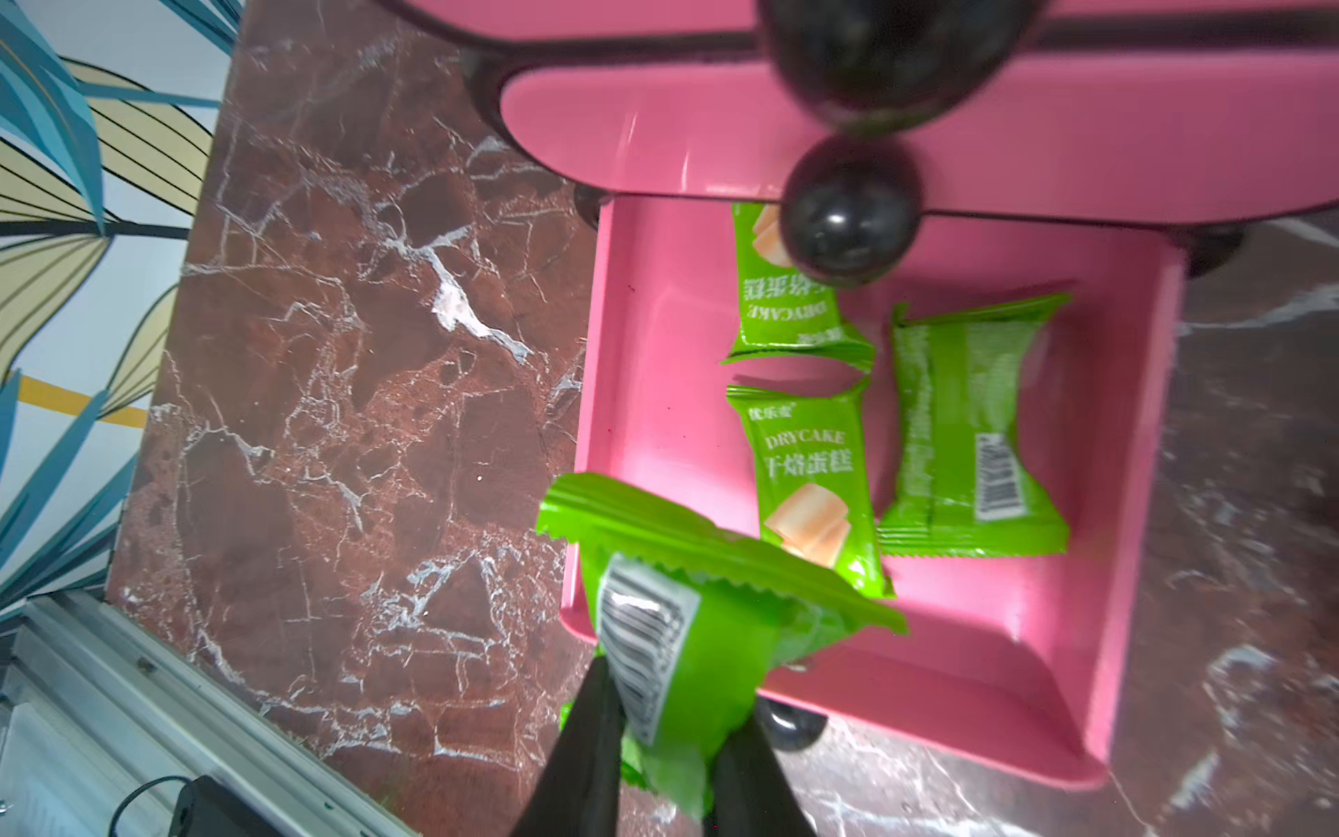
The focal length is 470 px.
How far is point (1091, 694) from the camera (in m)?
0.133
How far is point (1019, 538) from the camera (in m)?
0.149
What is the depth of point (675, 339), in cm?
19.8
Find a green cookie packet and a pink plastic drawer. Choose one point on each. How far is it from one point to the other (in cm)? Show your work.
Green cookie packet: at (973, 507), depth: about 14.7 cm
Pink plastic drawer: at (997, 684), depth: about 16.0 cm
Difference in the image plane: about 6.1 cm
Depth difference = 16.0 - 14.7 = 1.3 cm
Distance = sqrt(difference in the image plane^2 + depth difference^2) = sqrt(6.1^2 + 1.3^2) = 6.2 cm
